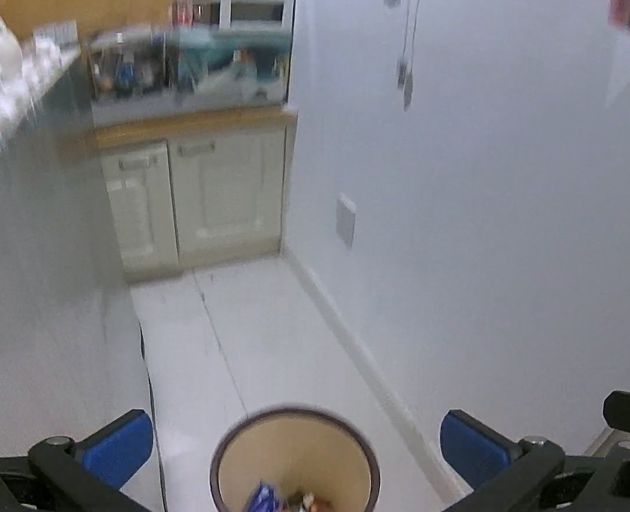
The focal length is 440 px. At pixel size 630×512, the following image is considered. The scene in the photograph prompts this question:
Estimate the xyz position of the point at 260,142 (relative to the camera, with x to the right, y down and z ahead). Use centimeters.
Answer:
(-15.5, -33.2, 123.2)

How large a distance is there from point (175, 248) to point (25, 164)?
1010mm

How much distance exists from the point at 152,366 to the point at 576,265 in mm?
964

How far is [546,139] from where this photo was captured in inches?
19.58

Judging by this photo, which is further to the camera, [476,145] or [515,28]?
[476,145]

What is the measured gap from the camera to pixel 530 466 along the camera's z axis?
0.253ft

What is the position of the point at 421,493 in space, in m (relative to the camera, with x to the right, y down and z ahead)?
(0.231, 0.491, 0.801)

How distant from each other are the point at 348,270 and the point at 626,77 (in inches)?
31.56

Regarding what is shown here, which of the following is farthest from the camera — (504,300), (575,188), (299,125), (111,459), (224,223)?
(224,223)

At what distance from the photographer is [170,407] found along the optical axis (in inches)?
36.66

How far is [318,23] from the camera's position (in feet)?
3.242

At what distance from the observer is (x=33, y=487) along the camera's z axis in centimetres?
7.2

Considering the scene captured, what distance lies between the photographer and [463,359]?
0.721 metres

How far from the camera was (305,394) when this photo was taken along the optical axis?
100.9cm

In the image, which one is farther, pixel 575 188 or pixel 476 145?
pixel 476 145

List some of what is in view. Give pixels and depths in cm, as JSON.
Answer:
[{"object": "floor", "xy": [239, 342], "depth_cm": 113.4}, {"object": "bin", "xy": [294, 465], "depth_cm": 72.4}]

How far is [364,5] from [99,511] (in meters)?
0.943

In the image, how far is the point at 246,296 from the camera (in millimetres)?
1298
